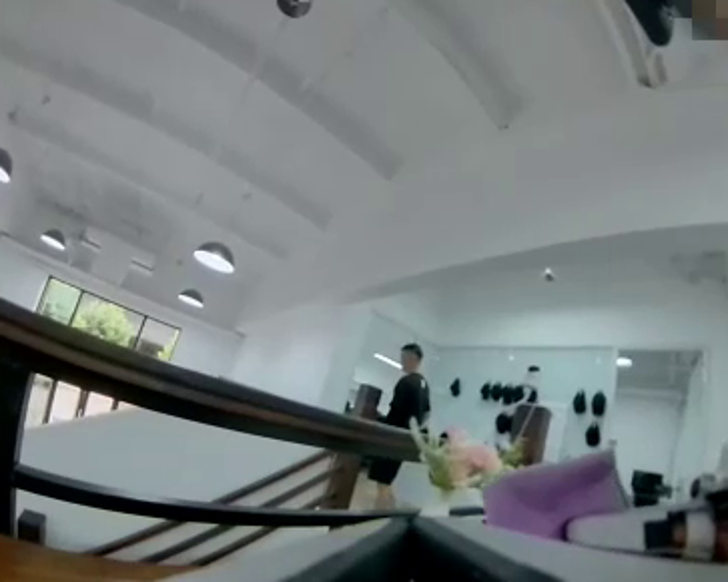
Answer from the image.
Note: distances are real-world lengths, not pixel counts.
[INFO] the spot at x=331, y=257 ↔ the spot at x=343, y=209 distance: 96 centimeters
[INFO] the spot at x=171, y=159 observed depth: 414 centimeters
[INFO] point-to-point distance the spot at x=187, y=133–the spot at x=285, y=117: 144 centimeters
[INFO] nearer of the spot at x=317, y=207 and the spot at x=285, y=117: the spot at x=285, y=117
[INFO] the spot at x=331, y=257 depth estimate: 398 centimeters
[INFO] the spot at x=343, y=209 depth estimate: 455 centimeters
